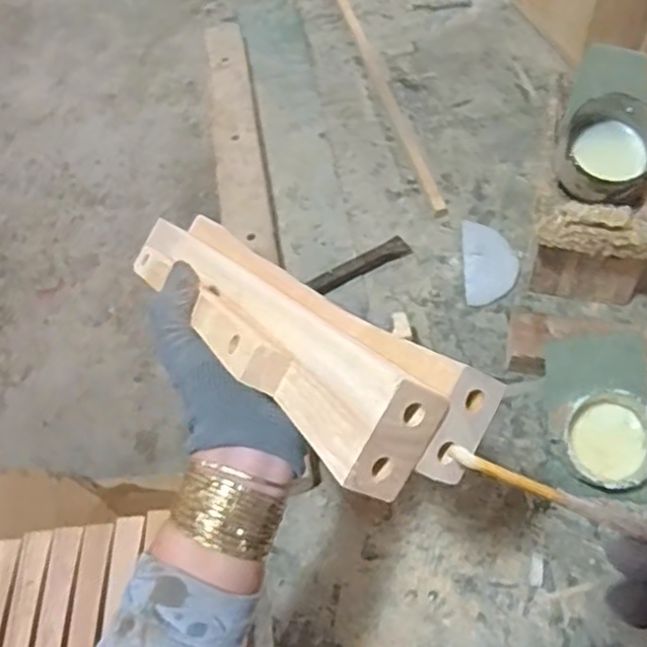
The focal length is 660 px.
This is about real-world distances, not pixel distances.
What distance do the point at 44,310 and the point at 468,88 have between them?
53.26 inches

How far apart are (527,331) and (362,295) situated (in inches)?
7.25

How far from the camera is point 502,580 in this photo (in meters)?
0.573

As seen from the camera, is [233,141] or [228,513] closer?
[228,513]

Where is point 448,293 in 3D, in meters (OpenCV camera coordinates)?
(0.140, -0.034, 0.732)

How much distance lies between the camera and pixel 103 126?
2.222m

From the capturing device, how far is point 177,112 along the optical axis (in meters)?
2.165

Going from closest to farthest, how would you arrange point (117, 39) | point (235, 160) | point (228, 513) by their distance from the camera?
point (228, 513) → point (235, 160) → point (117, 39)

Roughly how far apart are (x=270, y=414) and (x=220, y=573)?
0.079 metres

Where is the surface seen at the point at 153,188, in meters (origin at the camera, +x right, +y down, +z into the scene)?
(-0.519, -0.417, 2.035)

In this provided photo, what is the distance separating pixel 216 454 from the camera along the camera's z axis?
13.27 inches

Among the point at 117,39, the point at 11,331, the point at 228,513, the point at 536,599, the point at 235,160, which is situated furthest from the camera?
the point at 117,39

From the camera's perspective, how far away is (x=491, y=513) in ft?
1.973

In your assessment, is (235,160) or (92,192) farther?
(92,192)

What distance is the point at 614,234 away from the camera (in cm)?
58.6

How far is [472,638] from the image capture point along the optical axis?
1.816 feet

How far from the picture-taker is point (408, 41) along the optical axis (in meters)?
0.984

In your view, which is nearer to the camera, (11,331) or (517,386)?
(517,386)

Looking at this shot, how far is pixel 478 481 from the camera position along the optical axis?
0.620 m

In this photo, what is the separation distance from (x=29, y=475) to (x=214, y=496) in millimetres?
1186

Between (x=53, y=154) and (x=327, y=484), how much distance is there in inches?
75.59

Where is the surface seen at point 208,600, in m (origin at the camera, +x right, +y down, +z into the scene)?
(-0.054, 0.132, 0.324)

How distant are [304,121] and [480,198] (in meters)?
0.271
